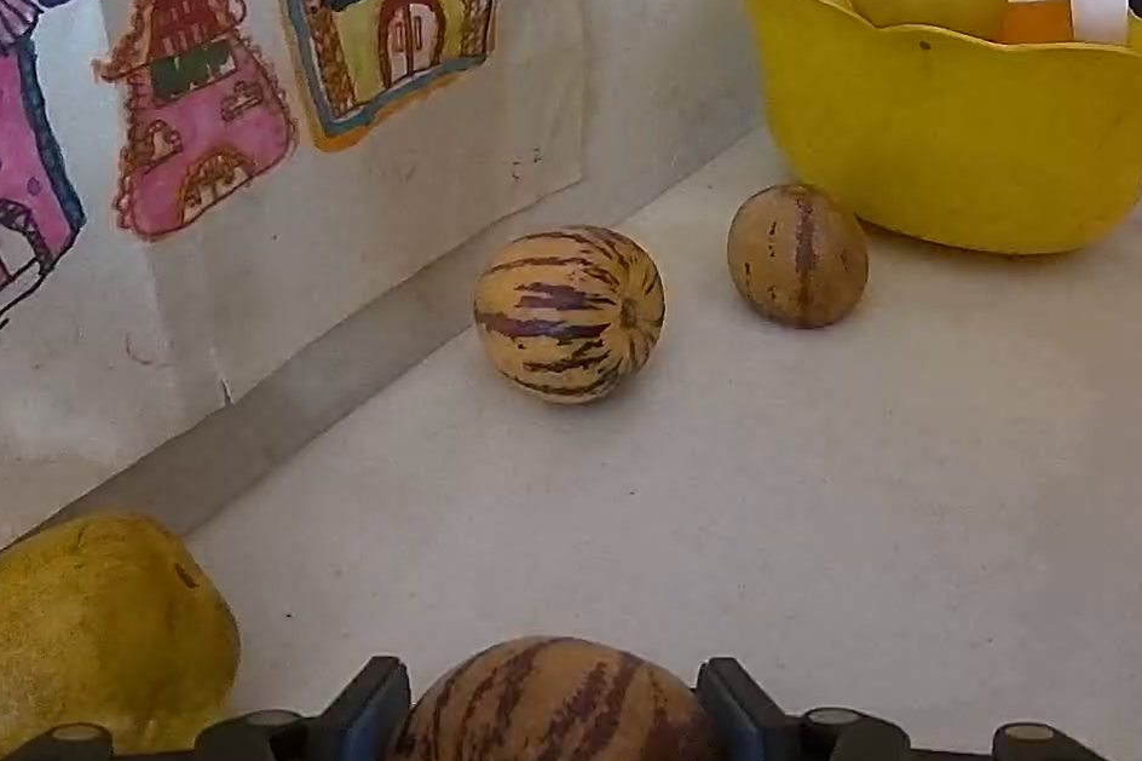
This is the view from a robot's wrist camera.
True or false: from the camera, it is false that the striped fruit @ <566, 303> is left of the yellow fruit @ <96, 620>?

True.

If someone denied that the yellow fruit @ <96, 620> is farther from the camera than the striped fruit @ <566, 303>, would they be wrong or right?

Right.

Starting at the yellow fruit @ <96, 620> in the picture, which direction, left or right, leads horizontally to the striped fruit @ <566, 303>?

Right.

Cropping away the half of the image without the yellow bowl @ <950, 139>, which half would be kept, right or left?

Right.

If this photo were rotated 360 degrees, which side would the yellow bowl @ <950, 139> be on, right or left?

Right.

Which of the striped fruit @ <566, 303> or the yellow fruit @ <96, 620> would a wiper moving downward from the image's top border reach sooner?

The striped fruit.

